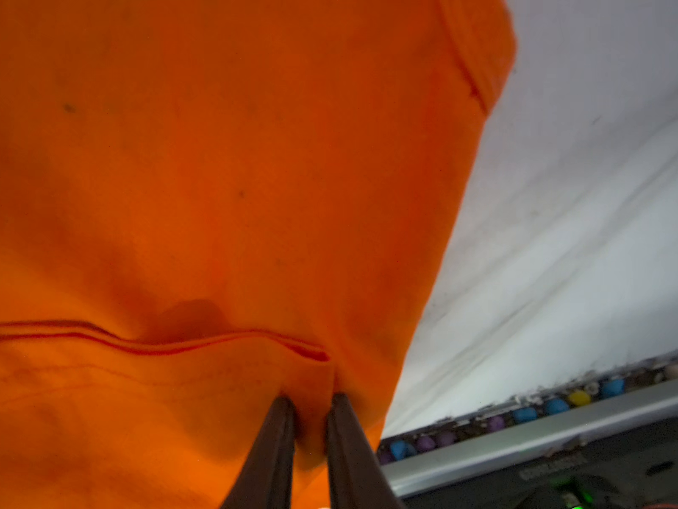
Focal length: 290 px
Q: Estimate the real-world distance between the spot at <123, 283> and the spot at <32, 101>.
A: 0.048m
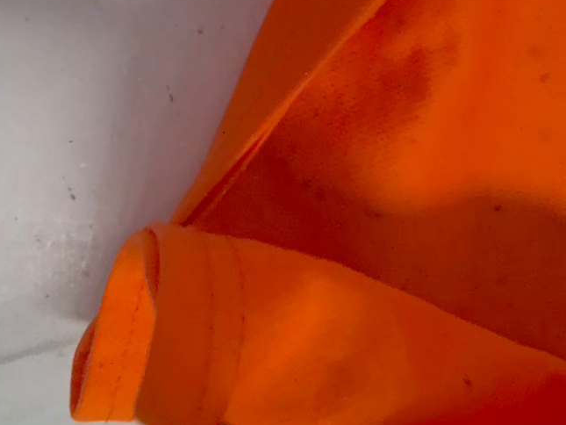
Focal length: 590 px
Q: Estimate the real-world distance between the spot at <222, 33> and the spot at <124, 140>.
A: 0.038m
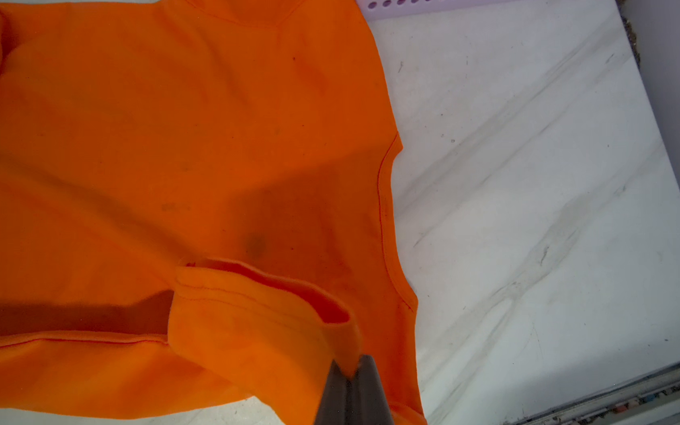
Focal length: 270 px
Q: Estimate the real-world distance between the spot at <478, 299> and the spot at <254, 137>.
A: 0.263m
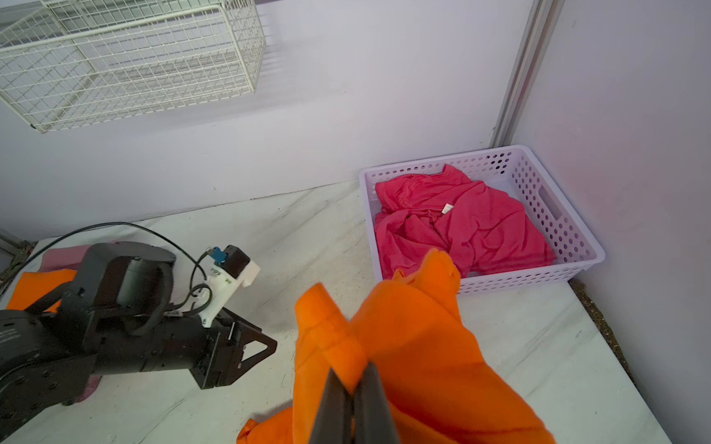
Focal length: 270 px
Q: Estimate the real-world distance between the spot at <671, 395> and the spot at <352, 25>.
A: 0.649m
